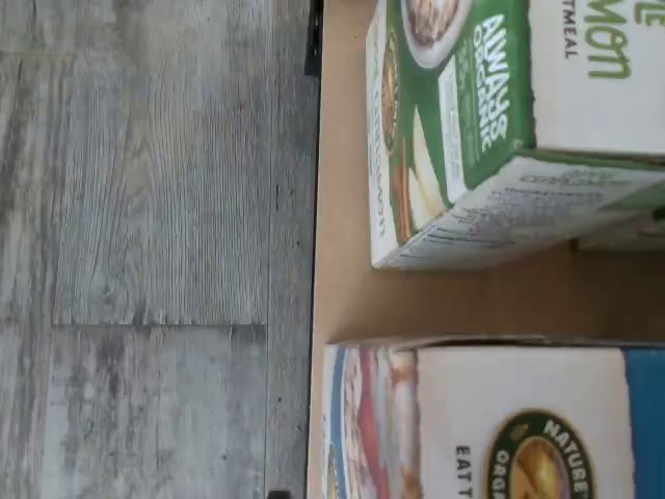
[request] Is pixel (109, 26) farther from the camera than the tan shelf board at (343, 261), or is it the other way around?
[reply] Pixel (109, 26) sits farther back.
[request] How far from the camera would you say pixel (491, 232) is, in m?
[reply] 0.210 meters, roughly.
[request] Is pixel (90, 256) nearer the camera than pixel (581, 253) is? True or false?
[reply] False
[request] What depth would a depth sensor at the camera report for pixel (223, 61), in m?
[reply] Roughly 0.426 meters from the viewpoint.
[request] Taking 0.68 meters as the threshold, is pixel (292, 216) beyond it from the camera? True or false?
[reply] False
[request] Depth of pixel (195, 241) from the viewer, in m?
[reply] I'd estimate 0.405 meters.
